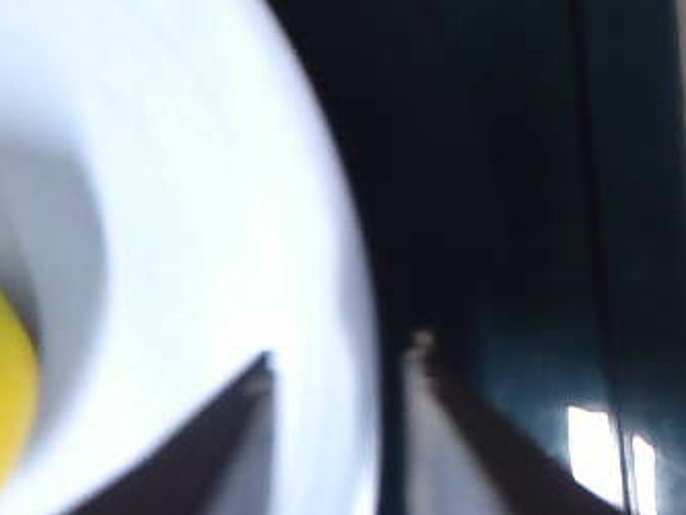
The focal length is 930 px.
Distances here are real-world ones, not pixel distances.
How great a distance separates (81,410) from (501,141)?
0.10m

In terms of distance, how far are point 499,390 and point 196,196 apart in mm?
59

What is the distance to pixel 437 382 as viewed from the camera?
11.9cm

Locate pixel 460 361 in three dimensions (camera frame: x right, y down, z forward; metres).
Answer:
(0.019, 0.016, 0.149)

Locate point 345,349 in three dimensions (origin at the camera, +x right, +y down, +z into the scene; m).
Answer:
(0.000, 0.013, 0.135)

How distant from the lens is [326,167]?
0.397 ft

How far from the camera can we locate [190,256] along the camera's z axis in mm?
160

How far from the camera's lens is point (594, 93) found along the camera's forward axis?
129 mm

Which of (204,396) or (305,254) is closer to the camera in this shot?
(305,254)

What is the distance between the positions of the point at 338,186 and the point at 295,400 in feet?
0.15

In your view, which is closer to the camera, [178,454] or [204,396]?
[178,454]

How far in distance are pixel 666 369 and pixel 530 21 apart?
5.3 centimetres

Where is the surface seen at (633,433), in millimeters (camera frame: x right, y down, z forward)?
(42, 25, 136)

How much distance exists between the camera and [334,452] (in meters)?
0.14

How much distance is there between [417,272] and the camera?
5.90 inches

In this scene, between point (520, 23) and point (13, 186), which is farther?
point (13, 186)

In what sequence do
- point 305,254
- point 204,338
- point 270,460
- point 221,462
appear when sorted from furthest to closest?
point 204,338
point 305,254
point 270,460
point 221,462

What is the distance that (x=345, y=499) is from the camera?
0.14m

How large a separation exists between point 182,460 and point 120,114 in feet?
0.26

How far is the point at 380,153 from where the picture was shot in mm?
147

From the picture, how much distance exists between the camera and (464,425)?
0.11 meters

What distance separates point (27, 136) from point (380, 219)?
7.0 centimetres

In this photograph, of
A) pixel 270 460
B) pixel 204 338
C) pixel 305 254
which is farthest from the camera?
pixel 204 338
